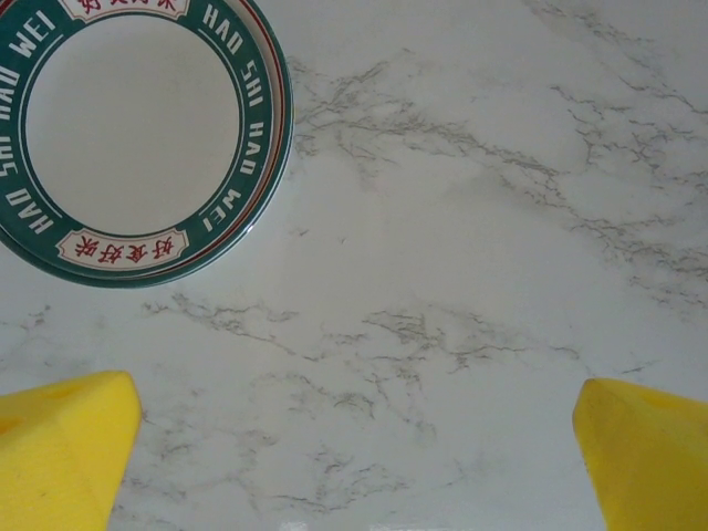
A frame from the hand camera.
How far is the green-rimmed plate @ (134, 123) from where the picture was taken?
The green-rimmed plate @ (134, 123) sits about 25.3 centimetres away.
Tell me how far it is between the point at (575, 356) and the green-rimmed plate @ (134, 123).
It's about 29.9 centimetres.
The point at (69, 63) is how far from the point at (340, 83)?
Around 16.1 centimetres.
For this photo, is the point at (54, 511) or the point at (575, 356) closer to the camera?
The point at (54, 511) is the nearer one.
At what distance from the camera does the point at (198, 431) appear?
Looks like 27.1 centimetres.
